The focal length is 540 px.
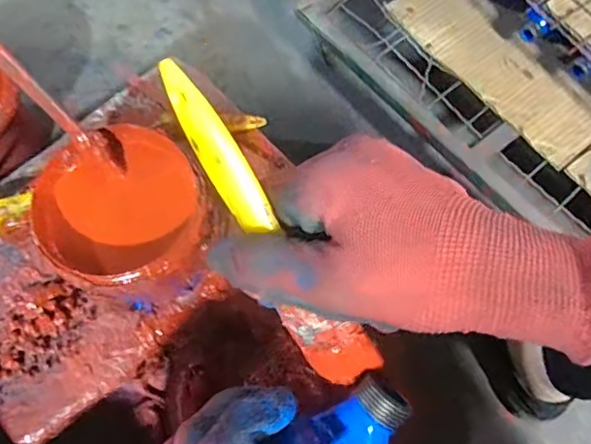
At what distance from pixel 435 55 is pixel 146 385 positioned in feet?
1.797

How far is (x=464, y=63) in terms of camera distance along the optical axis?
0.698 m

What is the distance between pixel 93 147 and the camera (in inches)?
18.14

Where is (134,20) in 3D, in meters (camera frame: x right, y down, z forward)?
(-0.272, -0.338, 0.898)

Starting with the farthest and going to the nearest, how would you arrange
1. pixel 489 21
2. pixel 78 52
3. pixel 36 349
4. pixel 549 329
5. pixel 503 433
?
pixel 78 52, pixel 489 21, pixel 503 433, pixel 36 349, pixel 549 329

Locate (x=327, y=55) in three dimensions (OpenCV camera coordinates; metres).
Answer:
(0.050, -0.256, 0.830)

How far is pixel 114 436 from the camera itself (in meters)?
0.844

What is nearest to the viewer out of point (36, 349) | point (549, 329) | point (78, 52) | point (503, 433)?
point (549, 329)

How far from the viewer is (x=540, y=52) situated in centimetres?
71.3

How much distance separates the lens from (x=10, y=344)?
528 millimetres

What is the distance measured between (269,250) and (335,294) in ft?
0.099

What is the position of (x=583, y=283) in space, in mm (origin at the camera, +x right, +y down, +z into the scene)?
(104, 22, 200)

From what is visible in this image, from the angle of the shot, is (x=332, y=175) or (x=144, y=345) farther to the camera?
(x=144, y=345)

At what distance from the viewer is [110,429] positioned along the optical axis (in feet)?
2.773

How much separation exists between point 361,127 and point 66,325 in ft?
1.655

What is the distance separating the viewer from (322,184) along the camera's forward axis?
211mm

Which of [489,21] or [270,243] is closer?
[270,243]

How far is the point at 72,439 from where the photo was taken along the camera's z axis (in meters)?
0.813

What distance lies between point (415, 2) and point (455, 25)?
0.064 m

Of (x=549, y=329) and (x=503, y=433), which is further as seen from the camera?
(x=503, y=433)

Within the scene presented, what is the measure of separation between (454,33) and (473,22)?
31mm

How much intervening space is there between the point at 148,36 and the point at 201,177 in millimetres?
544

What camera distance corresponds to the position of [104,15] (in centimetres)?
89.9
